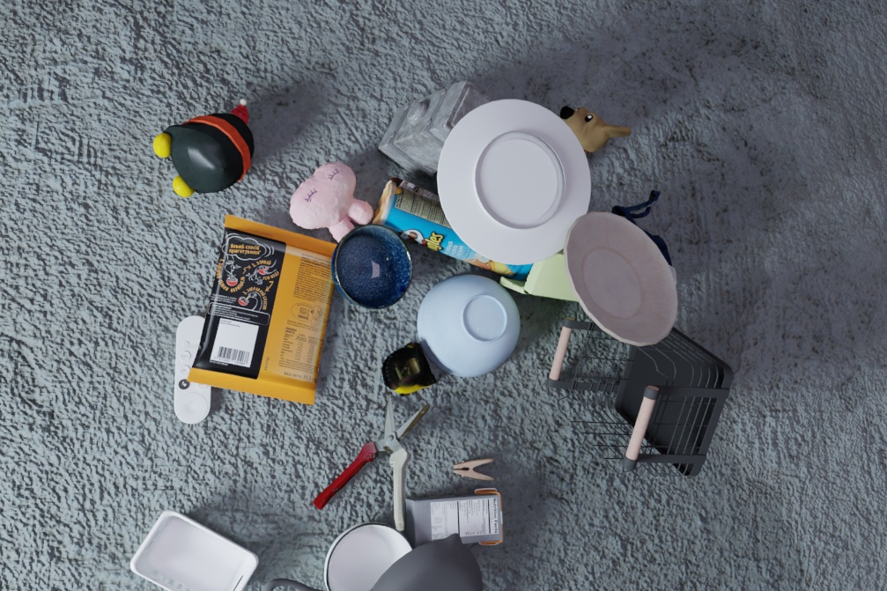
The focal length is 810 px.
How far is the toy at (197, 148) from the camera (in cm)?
103.4
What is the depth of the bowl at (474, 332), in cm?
112.6
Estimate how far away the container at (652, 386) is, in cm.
109.2
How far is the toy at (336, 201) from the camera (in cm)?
109.7
